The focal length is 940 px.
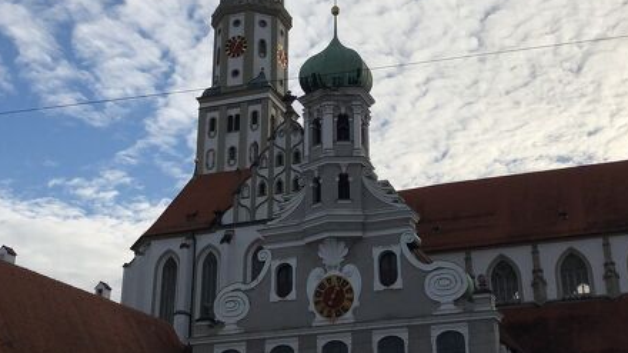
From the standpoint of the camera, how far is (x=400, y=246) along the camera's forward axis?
1272 inches

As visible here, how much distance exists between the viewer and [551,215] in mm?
47560

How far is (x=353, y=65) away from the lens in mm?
36807

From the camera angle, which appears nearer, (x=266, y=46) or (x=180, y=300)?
(x=180, y=300)

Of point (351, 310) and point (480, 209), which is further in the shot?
point (480, 209)

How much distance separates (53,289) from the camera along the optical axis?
117 feet

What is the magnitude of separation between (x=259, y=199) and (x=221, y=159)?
27.8 feet

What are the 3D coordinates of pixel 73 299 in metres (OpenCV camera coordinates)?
(-9.20, 4.69, 36.52)

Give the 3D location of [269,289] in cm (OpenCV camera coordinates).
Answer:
(-159, 399, 3367)

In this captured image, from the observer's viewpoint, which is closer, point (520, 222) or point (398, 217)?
point (398, 217)

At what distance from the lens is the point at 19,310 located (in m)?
32.3

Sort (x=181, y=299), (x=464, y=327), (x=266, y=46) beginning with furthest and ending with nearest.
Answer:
(x=266, y=46) > (x=181, y=299) > (x=464, y=327)

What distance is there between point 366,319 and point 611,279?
17.4 meters

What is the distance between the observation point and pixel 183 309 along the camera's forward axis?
4695 centimetres

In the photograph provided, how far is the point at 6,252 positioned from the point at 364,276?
47.3 feet

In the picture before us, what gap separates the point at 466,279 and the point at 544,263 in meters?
16.4

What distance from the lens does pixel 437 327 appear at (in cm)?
3062

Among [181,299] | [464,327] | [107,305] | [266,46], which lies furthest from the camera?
[266,46]

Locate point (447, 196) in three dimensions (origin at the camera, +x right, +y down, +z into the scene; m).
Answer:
(7.33, 1.10, 51.77)

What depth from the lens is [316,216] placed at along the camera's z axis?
3359cm

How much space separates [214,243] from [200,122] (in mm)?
11588

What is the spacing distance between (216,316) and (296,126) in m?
17.1

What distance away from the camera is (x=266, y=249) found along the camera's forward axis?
113 feet
